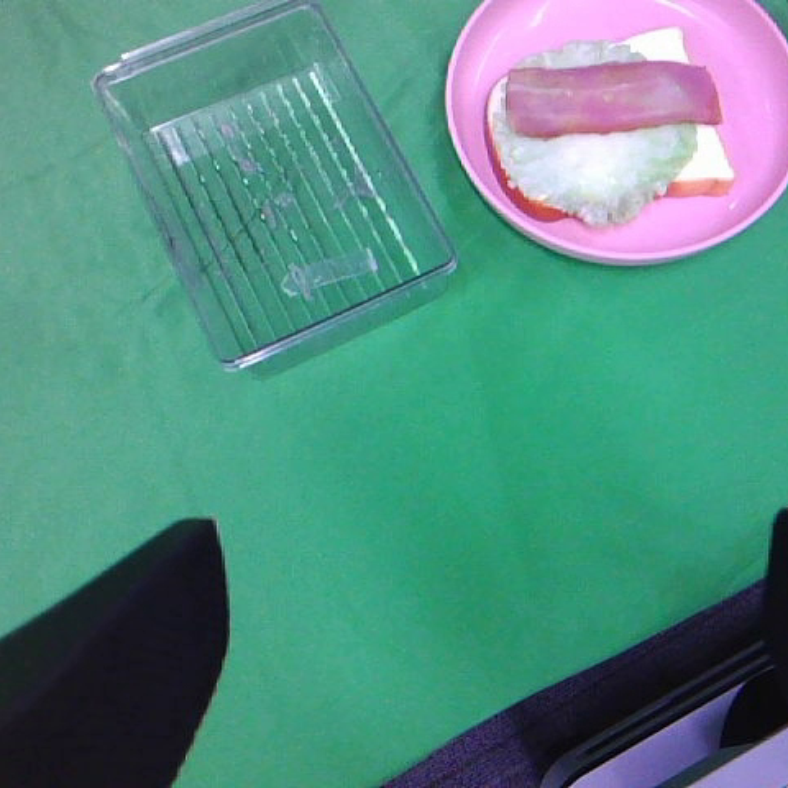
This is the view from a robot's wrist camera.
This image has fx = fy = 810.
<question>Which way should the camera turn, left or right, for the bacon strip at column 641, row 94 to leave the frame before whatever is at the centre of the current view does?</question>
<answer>Left</answer>
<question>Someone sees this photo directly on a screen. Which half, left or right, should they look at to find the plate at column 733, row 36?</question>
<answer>Right</answer>
